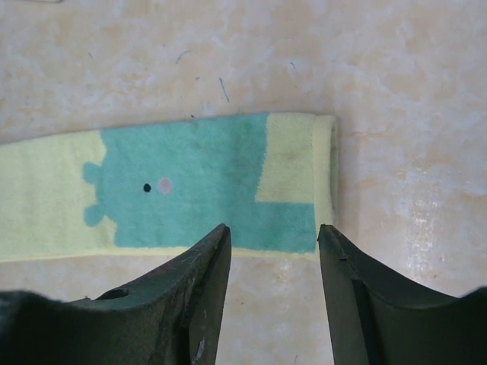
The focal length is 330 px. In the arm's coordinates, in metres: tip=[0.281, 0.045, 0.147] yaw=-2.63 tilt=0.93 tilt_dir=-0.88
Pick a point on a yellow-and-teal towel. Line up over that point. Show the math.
Yellow-and-teal towel: pixel (118, 190)
Going straight down, the gripper lands at: (315, 215)
Gap right in the image: about -0.196 m
Gap up in the image: about 0.021 m
Image right, in the arm's axes = (cos(yaw), sin(yaw)) = (cos(-2.63), sin(-2.63)) = (-0.872, -0.490)
Image up, in the arm's axes = (-sin(yaw), cos(yaw)) = (0.490, -0.872)
Move = gap right * image right + gap up * image up = -0.196 * (-0.872, -0.490) + 0.021 * (0.490, -0.872) = (0.181, 0.078) m
Goal = tip + move = (0.281, 0.045) + (0.181, 0.078) = (0.462, 0.123) m
Length of the move = sqrt(0.181^2 + 0.078^2) = 0.197 m
Lined up already (within 0.02 m)? 0.197 >= 0.02, so no
